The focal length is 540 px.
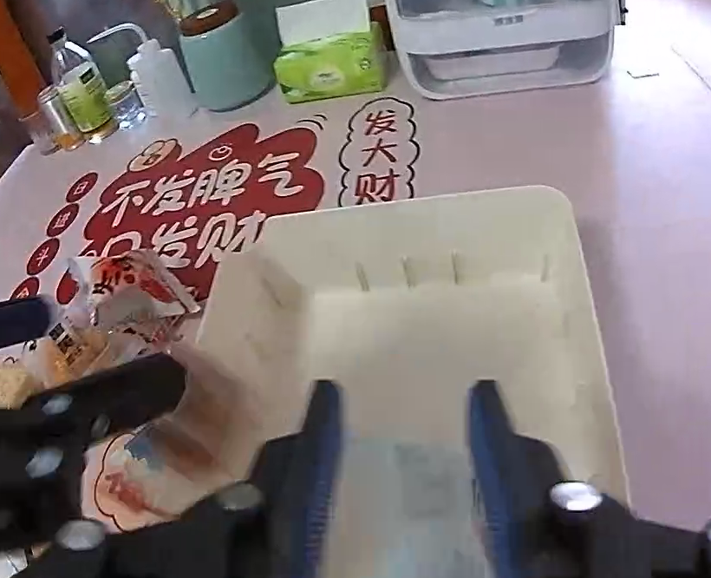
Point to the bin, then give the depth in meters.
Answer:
(585, 320), 0.285 meters

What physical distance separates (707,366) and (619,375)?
6.7 cm

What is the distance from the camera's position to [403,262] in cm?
39.9

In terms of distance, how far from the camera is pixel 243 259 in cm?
38.8

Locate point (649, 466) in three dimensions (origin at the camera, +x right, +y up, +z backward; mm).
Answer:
(181, -115, -283)

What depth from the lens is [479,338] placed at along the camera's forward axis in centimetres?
37.4

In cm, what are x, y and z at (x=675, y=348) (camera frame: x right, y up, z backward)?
(22.5, -4.6, -32.6)

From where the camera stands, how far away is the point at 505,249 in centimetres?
37.8

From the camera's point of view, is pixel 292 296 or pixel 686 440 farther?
pixel 292 296

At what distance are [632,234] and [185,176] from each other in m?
0.503

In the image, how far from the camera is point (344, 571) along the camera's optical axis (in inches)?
11.46

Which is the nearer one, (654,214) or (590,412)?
(590,412)

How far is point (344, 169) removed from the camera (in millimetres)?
548

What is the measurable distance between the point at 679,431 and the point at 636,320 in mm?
93

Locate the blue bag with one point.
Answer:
[437, 537]

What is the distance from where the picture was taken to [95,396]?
12.4 centimetres

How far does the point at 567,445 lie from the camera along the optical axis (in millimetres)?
303

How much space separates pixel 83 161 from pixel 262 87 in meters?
0.311

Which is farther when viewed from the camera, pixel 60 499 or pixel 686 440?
pixel 686 440
